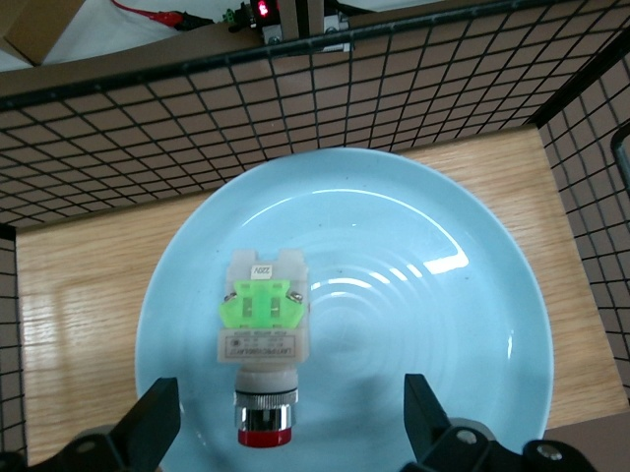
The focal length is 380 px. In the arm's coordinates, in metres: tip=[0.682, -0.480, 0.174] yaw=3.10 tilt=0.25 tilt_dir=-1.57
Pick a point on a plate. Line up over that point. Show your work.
Plate: pixel (422, 324)
Where the gripper would land: (294, 384)
Offset right in the picture ≈ 0.062 m
Offset up in the picture ≈ 0.023 m
Picture right, in the arm's axes = (cos(yaw), sin(yaw)) = (cos(3.10), sin(3.10)) = (-0.999, 0.042)
Picture up, in the arm's axes = (-sin(yaw), cos(yaw)) = (-0.042, -0.999)
Move = offset right · picture right + offset up · picture up = 0.062 · (-0.999, 0.042) + 0.023 · (-0.042, -0.999) = (-0.063, -0.020) m
Target = tip + move = (0.682, -0.480) + (-0.063, -0.020) = (0.619, -0.500) m
Length of the move = √((-0.063)² + (-0.020)²) = 0.066 m
Already lined up (within 0.02 m)? 0.066 ≥ 0.02, so no
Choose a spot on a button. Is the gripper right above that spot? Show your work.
Button: pixel (265, 335)
Where the gripper would land: (294, 384)
Offset right in the picture ≈ -0.011 m
Offset up in the picture ≈ 0.022 m
Picture right, in the arm's axes = (cos(yaw), sin(yaw)) = (cos(3.10), sin(3.10)) = (-0.999, 0.042)
Picture up, in the arm's axes = (-sin(yaw), cos(yaw)) = (-0.042, -0.999)
Move = offset right · picture right + offset up · picture up = -0.011 · (-0.999, 0.042) + 0.022 · (-0.042, -0.999) = (0.010, -0.022) m
Target = tip + move = (0.682, -0.480) + (0.010, -0.022) = (0.692, -0.502) m
Length of the move = √(0.010² + (-0.022)²) = 0.024 m
Lined up (within 0.02 m)? 0.024 ≥ 0.02, so no
